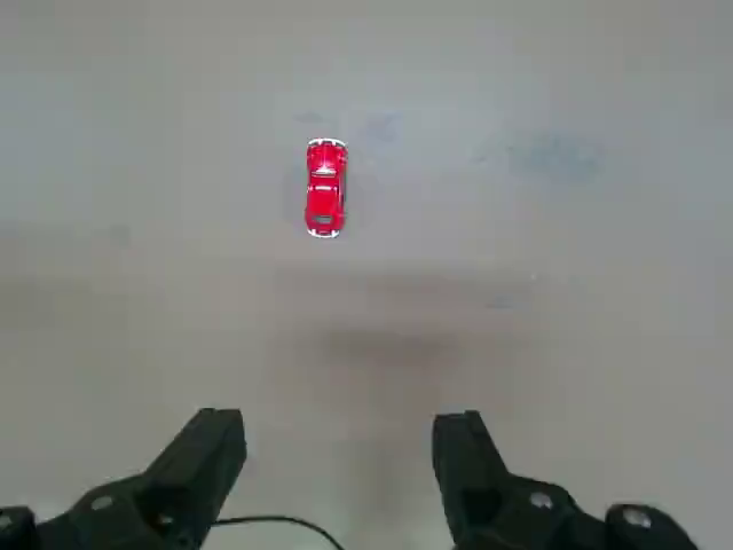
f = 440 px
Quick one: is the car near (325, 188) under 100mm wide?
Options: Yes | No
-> Yes
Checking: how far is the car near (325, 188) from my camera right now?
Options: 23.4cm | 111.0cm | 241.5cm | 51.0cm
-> 51.0cm
